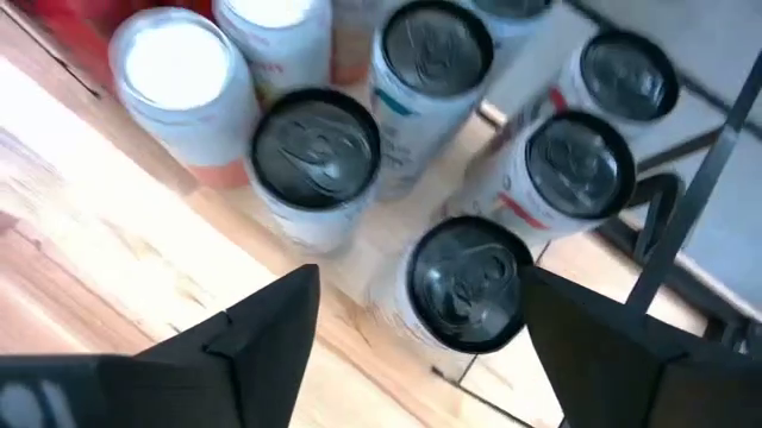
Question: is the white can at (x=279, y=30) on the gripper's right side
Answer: No

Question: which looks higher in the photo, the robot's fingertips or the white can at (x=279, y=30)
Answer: The white can at (x=279, y=30)

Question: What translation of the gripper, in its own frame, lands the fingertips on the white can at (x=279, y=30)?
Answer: 2.6 in left, 3.0 in up, 5.0 in forward

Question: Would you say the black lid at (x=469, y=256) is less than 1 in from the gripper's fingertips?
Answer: No

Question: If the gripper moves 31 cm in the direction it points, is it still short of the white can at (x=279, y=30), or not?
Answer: No

